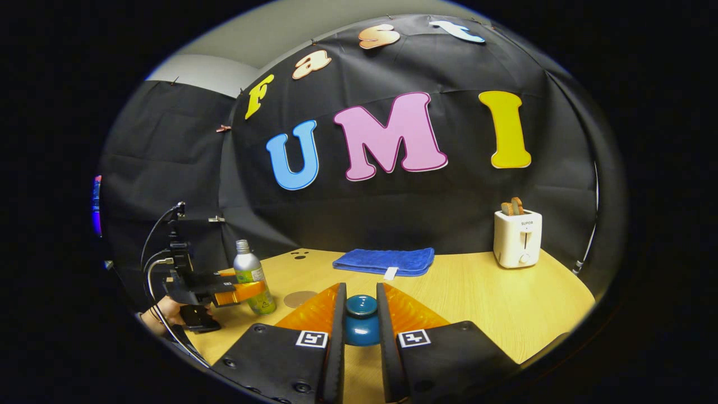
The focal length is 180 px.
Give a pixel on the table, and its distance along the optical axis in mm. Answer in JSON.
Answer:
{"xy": [476, 297], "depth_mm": 290}

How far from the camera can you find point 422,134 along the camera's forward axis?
21.53 inches

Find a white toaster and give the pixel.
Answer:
(517, 238)

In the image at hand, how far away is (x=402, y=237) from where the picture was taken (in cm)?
67.7

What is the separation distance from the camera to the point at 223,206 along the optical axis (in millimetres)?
1076

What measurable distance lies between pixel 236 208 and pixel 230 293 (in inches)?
41.70

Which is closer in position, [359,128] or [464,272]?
[464,272]

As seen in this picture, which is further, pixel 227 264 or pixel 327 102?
pixel 227 264

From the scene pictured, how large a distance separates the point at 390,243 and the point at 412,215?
163 mm

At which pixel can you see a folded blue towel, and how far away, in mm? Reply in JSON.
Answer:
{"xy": [385, 261], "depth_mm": 616}

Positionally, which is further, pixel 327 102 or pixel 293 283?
pixel 327 102

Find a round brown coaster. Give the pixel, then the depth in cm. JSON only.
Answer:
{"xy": [299, 299], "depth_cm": 40.6}

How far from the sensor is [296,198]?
0.860 meters

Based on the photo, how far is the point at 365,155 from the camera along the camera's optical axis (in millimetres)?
663

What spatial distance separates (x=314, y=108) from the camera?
0.737 meters

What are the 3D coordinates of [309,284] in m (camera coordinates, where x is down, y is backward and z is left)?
(0.280, -0.513, 0.162)

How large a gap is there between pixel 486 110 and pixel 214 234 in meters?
1.716

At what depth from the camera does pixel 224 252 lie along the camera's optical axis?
1.027m

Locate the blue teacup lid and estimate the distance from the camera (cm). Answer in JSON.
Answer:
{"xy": [360, 328], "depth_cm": 8.8}

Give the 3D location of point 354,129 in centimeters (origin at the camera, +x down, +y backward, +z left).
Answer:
(-34.9, -66.0, 2.3)

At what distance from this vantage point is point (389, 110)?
22.99 inches

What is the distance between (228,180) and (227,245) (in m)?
0.562
